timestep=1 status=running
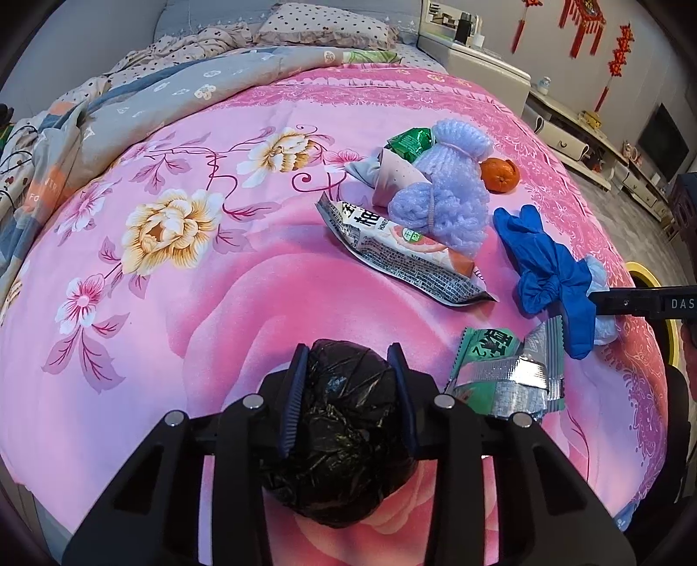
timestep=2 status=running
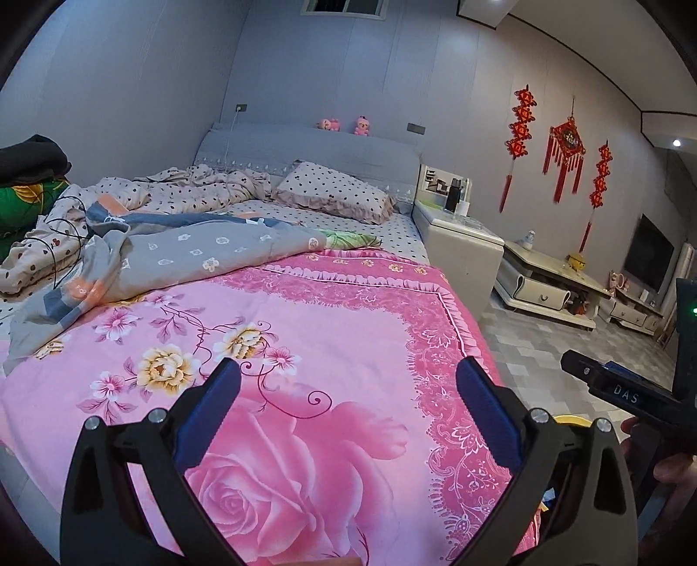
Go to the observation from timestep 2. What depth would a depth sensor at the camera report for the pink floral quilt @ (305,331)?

It's about 19.6 in away.

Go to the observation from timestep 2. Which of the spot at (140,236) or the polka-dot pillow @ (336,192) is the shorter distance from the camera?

The spot at (140,236) is the nearer one.

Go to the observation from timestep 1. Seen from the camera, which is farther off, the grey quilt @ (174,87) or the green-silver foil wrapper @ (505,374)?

The grey quilt is farther.

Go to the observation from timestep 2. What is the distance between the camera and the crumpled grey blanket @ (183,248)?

Looks like 25.8 in.

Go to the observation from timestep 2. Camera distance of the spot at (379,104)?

Its depth is about 78.8 in.

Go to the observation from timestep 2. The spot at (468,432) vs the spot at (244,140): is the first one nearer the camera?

Yes

